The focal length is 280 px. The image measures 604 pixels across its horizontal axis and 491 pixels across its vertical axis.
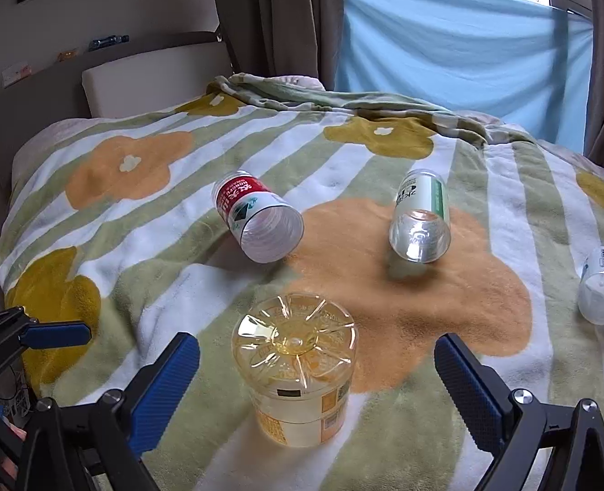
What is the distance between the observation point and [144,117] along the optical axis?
2.159 feet

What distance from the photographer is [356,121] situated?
628 millimetres

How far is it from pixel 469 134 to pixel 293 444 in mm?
667

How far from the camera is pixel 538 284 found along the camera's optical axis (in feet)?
0.714

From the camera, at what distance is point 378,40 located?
0.902 m

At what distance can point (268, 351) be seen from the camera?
0.113 m

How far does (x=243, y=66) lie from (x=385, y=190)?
41.12 inches

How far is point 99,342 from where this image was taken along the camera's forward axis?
19.9 centimetres

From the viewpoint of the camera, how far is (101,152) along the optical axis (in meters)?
0.478

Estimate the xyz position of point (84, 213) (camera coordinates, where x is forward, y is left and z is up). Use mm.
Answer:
(395, 392, 62)

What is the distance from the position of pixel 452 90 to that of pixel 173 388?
4.015 feet

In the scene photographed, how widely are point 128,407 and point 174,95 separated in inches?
44.57

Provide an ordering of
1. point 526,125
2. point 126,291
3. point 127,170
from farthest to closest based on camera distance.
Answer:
point 526,125 → point 127,170 → point 126,291

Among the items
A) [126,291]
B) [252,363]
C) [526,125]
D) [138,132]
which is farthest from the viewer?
[526,125]

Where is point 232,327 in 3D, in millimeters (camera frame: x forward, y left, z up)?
(215, 56, -65)

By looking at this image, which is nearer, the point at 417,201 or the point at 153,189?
the point at 417,201

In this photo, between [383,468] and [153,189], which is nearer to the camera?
[383,468]

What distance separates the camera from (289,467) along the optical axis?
0.413ft

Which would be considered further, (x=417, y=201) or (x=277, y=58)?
(x=277, y=58)

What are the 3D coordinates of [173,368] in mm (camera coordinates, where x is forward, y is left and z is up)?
(85, 46, -43)

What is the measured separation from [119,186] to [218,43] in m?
0.942

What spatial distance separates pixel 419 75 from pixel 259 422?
47.85 inches

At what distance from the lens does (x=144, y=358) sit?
18.8cm
